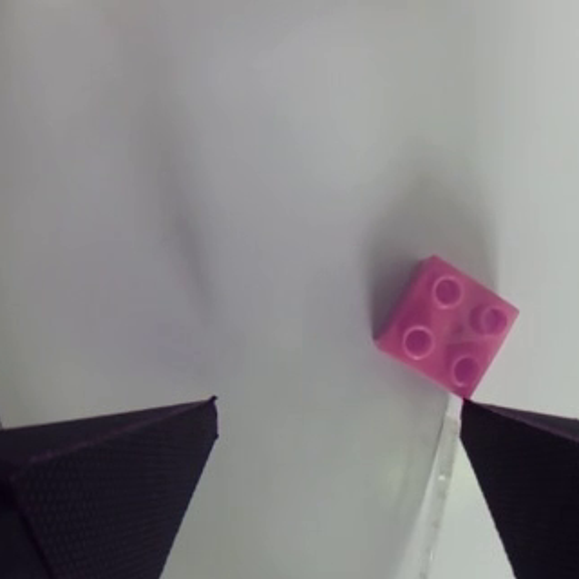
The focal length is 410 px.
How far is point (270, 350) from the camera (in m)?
0.133
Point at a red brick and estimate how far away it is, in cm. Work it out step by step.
Position in the image: (447, 324)
Endpoints: (419, 372), (475, 278)
Size in pixels = sqrt((475 - 419)^2 + (372 - 278)^2) = 109 px
Real size: about 3.1 cm
Depth = focal length * real size / size in pixels = 410 * 3.1 / 109 = 11.7 cm
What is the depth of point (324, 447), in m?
0.135
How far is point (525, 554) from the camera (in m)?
0.067
